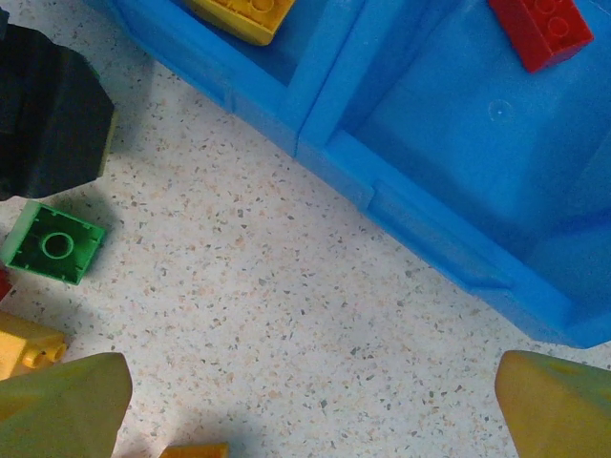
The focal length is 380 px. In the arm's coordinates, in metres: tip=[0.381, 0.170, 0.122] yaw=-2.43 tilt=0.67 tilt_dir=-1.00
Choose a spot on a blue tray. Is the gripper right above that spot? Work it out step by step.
Blue tray: at (475, 156)
Going straight down, the gripper lands at: (289, 339)
Error right in the picture ~ 0.112 m
Error up in the picture ~ 0.105 m
Picture right, in the arm's axes = (cos(yaw), sin(yaw)) = (cos(-2.43), sin(-2.43)) = (-0.757, -0.653)
Picture up, in the arm's axes = (-sin(yaw), cos(yaw)) = (0.653, -0.757)
Move = error right * picture right + error up * picture up = 0.112 * (-0.757, -0.653) + 0.105 * (0.653, -0.757) = (-0.016, -0.153) m
Target = tip + move = (0.381, 0.170) + (-0.016, -0.153) = (0.365, 0.017) m
Distance to move = sqrt((-0.016)**2 + (-0.153)**2) = 0.154 m
Lined up (within 0.02 m)? 0.154 >= 0.02, so no
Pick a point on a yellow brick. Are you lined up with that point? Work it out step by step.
Yellow brick: at (31, 345)
Going straight down, the gripper lands at: (289, 339)
Error right in the picture ~ -0.116 m
Error up in the picture ~ 0.001 m
Picture right, in the arm's axes = (cos(yaw), sin(yaw)) = (cos(-2.43), sin(-2.43)) = (-0.757, -0.653)
Picture up, in the arm's axes = (-sin(yaw), cos(yaw)) = (0.653, -0.757)
Move = error right * picture right + error up * picture up = -0.116 * (-0.757, -0.653) + 0.001 * (0.653, -0.757) = (0.088, 0.075) m
Target = tip + move = (0.381, 0.170) + (0.088, 0.075) = (0.469, 0.245) m
Distance to move = sqrt(0.088**2 + 0.075**2) = 0.116 m
Lined up (within 0.02 m)? 0.116 >= 0.02, so no
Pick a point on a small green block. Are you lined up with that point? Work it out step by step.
Small green block: at (50, 243)
Going straight down, the gripper lands at: (289, 339)
Error right in the picture ~ -0.118 m
Error up in the picture ~ 0.048 m
Picture right, in the arm's axes = (cos(yaw), sin(yaw)) = (cos(-2.43), sin(-2.43)) = (-0.757, -0.653)
Picture up, in the arm's axes = (-sin(yaw), cos(yaw)) = (0.653, -0.757)
Move = error right * picture right + error up * picture up = -0.118 * (-0.757, -0.653) + 0.048 * (0.653, -0.757) = (0.121, 0.041) m
Target = tip + move = (0.381, 0.170) + (0.121, 0.041) = (0.502, 0.211) m
Distance to move = sqrt(0.121**2 + 0.041**2) = 0.128 m
Lined up (within 0.02 m)? 0.128 >= 0.02, so no
